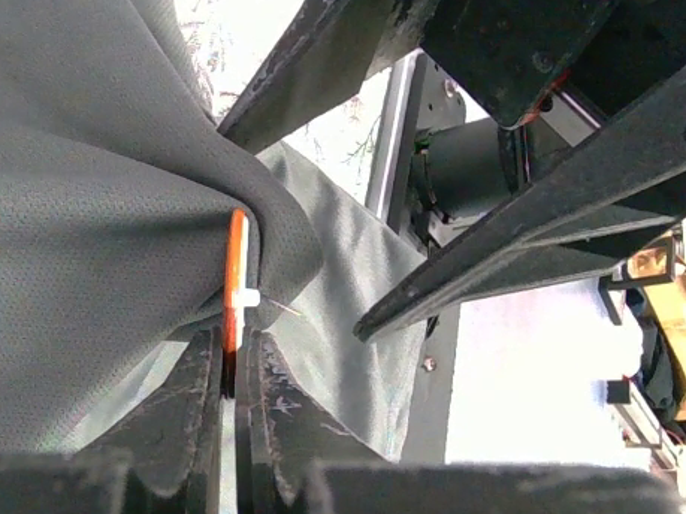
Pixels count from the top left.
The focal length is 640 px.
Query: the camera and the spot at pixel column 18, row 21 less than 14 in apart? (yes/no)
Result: Yes.
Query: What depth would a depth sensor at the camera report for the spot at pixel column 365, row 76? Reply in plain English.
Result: The spot at pixel column 365, row 76 is at a depth of 7.2 in.
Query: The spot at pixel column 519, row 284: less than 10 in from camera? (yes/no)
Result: Yes.
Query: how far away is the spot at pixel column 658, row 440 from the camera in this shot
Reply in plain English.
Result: In this image, the depth of the spot at pixel column 658, row 440 is roughly 34.6 in.
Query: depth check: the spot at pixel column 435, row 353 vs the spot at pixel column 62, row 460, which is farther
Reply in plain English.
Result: When the spot at pixel column 435, row 353 and the spot at pixel column 62, row 460 are compared by camera distance, the farther is the spot at pixel column 435, row 353.
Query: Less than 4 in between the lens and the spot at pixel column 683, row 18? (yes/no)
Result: No.
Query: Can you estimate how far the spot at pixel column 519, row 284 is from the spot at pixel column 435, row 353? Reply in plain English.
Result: The distance of the spot at pixel column 435, row 353 from the spot at pixel column 519, row 284 is about 11.1 in.
